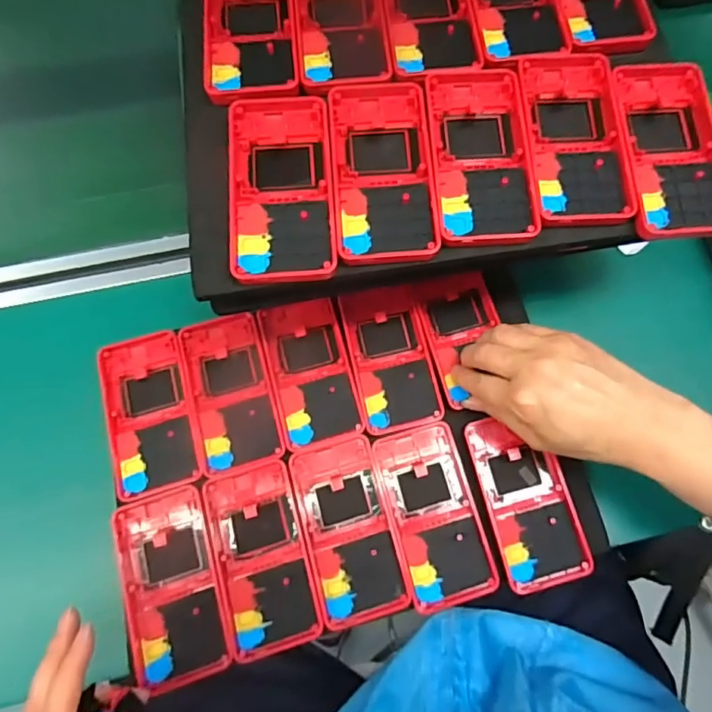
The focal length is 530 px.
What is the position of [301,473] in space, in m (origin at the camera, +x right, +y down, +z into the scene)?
(-0.040, 0.087, 0.407)

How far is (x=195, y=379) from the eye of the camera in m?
0.434

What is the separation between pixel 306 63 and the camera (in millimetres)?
356

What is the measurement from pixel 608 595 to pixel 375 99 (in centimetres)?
51.4

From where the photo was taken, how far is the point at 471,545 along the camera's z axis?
38.7cm

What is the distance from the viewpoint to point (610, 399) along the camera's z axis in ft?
1.085

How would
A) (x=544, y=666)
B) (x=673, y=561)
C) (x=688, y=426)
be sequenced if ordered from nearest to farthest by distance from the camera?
1. (x=688, y=426)
2. (x=544, y=666)
3. (x=673, y=561)

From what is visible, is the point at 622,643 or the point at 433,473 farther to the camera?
the point at 622,643

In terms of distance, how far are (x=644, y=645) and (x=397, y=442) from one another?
384mm

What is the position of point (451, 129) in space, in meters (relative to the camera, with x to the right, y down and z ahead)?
(0.064, -0.152, 0.342)

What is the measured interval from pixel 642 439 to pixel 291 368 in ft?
0.857

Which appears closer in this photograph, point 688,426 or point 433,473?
point 688,426

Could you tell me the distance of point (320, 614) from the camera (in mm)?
377

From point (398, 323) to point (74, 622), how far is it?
0.957 ft

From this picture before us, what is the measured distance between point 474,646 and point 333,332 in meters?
0.308

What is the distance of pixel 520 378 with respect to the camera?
342 mm

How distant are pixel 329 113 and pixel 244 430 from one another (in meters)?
0.240

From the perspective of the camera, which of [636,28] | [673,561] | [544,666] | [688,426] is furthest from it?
[673,561]

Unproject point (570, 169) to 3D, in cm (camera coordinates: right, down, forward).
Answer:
(13.9, -12.0, 32.5)

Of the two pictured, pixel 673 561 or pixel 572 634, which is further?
pixel 673 561

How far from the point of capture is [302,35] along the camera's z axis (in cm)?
36.2

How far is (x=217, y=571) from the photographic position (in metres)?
0.387

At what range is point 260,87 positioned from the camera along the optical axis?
35.0 cm
